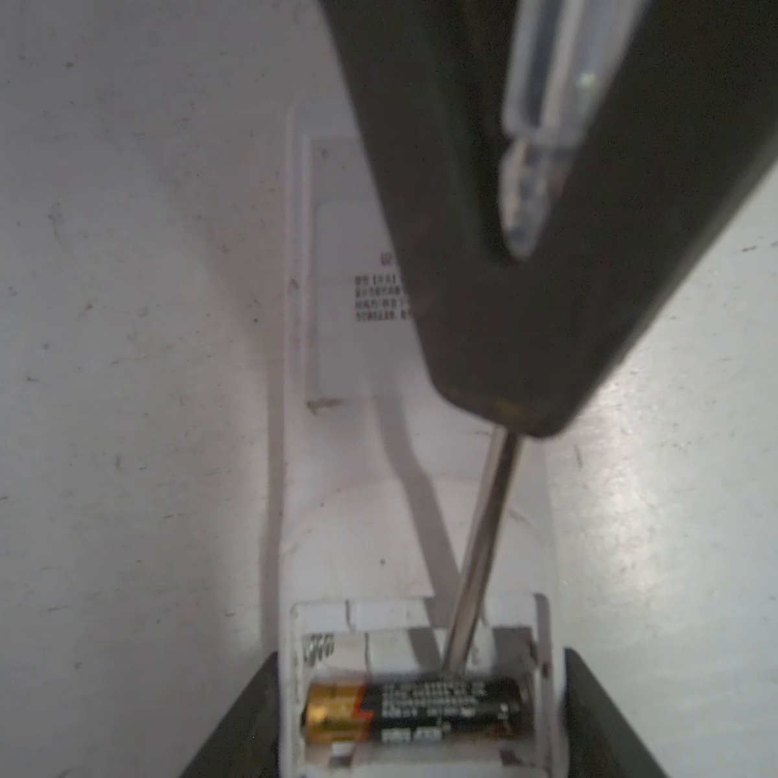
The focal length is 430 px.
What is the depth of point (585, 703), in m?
0.077
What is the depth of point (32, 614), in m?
0.098
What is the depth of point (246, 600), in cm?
9.9
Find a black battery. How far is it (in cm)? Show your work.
Pixel: (386, 711)
Opposite edges: (302, 715), (529, 708)
Size in pixels = √((529 − 302)² + (715 − 708)²) = 227 px
Real size ≈ 4.0 cm
Distance from the camera = focal length × real size ÷ size in pixels = 430 × 4.0 ÷ 227 = 7.6 cm
